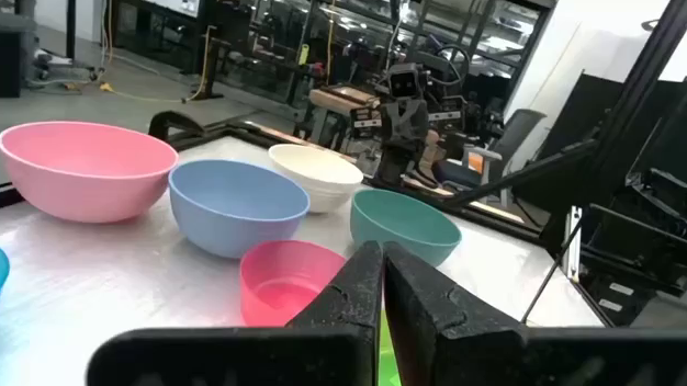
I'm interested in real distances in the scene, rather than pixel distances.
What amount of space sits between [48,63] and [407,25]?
364.7cm

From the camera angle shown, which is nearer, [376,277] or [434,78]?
[376,277]

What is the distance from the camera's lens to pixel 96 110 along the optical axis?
128.30 inches

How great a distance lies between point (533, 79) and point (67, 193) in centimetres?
420.8

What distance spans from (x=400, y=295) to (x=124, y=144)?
0.464 meters

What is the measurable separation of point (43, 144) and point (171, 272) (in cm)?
20.1

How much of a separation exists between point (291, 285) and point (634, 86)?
72.3 centimetres

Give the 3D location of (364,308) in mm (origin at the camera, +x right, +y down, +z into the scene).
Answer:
(4, 21, 65)

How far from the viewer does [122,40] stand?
14.465 ft

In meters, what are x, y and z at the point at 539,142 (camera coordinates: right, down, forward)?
(1.955, -0.508, 3.498)

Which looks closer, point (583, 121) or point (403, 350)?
point (403, 350)

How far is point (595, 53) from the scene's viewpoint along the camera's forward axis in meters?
3.429

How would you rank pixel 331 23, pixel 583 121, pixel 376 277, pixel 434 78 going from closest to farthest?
pixel 376 277 → pixel 434 78 → pixel 583 121 → pixel 331 23

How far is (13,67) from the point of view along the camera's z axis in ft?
9.478

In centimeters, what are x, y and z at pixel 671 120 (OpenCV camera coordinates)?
(189.7, -42.2, 200.9)

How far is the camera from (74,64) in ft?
11.908

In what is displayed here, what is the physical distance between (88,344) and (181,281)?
95 mm

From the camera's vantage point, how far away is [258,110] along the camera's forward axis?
451.8cm

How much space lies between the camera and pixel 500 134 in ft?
7.596

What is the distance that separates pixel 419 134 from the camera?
57.2 cm

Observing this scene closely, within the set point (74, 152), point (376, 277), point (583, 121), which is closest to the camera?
point (376, 277)

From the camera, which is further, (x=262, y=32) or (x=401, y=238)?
(x=262, y=32)

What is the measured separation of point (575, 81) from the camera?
3531 mm
